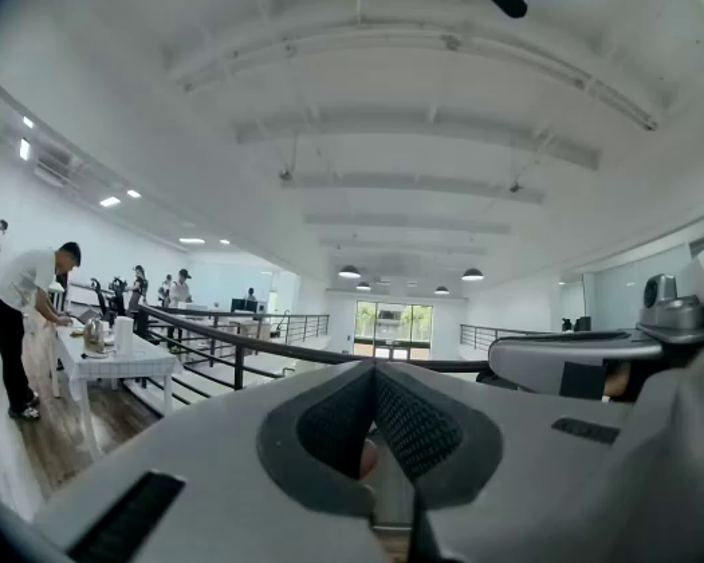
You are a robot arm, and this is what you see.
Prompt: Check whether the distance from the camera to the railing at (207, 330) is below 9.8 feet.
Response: yes

